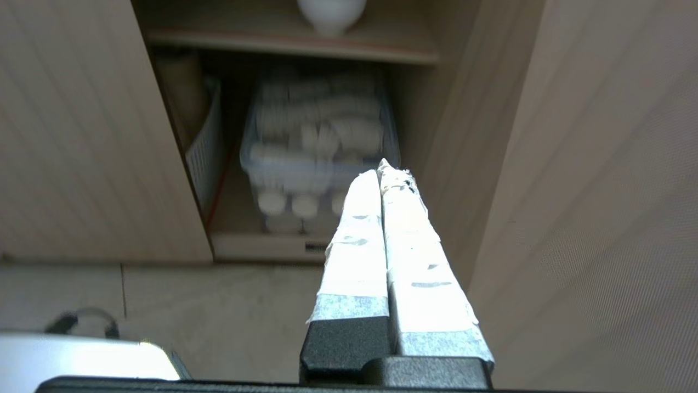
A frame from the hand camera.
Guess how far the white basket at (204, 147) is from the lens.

Depth: 74.6 cm.

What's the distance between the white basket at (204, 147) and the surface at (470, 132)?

Close to 55.3 cm.

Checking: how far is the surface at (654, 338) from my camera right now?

Depth: 22.7 cm.

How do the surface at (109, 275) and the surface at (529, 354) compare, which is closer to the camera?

The closer one is the surface at (529, 354).

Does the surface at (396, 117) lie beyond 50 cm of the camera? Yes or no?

yes

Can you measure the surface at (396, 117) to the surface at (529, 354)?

Just about 56.5 cm.

